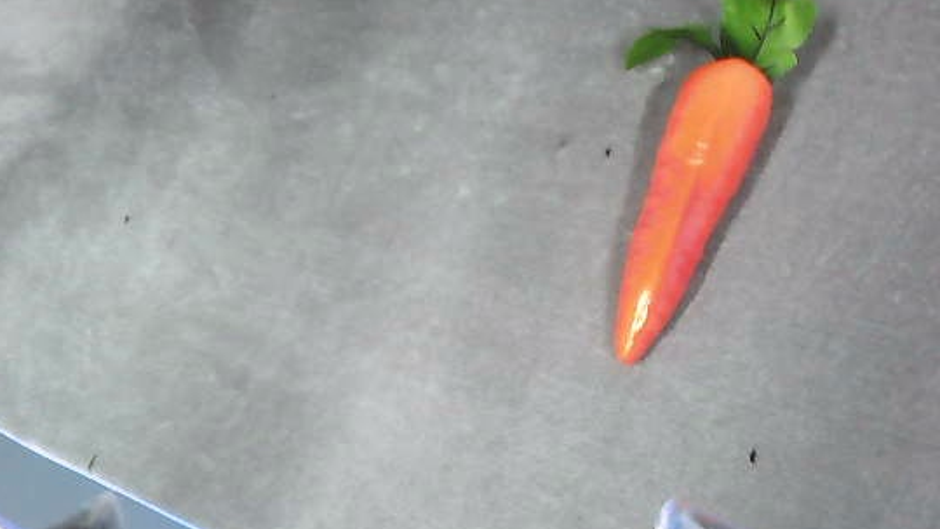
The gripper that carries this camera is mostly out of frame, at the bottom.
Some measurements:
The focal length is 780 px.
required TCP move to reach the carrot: 14 centimetres to the right, 6 centimetres up, 24 centimetres forward
